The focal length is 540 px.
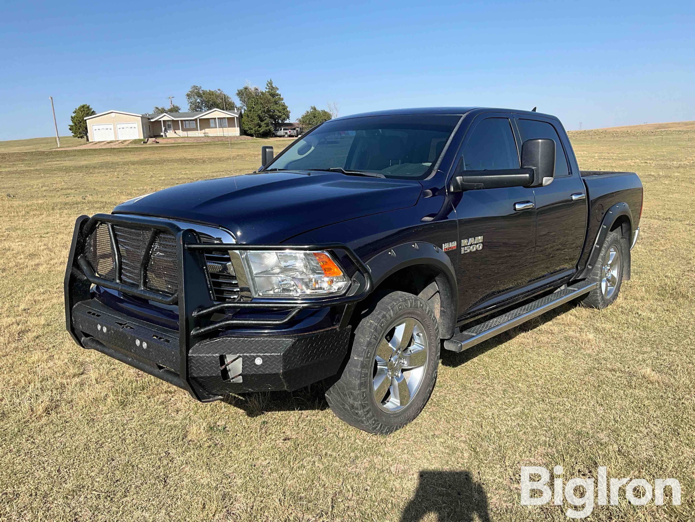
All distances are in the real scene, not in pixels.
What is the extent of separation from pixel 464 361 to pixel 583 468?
5.09 feet

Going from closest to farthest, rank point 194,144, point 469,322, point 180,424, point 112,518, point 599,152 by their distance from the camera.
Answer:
1. point 112,518
2. point 180,424
3. point 469,322
4. point 599,152
5. point 194,144

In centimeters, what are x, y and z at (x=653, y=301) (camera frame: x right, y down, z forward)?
(337, 45, 596)

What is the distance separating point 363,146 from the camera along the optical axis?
4.25m

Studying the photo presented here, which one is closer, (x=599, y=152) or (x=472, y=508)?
(x=472, y=508)

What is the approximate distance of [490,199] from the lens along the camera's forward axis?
3.90m

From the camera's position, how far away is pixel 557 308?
6.03 metres

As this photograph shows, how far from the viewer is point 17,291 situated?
645 centimetres

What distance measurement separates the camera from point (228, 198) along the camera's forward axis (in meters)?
3.09

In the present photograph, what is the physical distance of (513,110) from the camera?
4.54 meters

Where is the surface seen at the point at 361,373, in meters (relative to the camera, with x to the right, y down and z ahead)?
(0.08, 0.62, 3.00)

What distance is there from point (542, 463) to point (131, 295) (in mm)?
2582

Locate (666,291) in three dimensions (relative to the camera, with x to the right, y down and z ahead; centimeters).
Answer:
(373, 35, 632)

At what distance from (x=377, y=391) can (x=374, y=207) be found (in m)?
1.08

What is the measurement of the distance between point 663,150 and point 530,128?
126ft

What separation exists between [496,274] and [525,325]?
1619mm

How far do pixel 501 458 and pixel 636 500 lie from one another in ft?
2.28

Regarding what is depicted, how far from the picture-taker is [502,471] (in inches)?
118

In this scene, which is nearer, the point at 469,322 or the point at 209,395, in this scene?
the point at 209,395

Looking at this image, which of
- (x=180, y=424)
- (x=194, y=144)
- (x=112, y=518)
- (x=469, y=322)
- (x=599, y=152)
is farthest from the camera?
(x=194, y=144)

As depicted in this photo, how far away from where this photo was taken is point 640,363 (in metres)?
4.38

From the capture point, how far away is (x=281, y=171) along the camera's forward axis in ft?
13.8
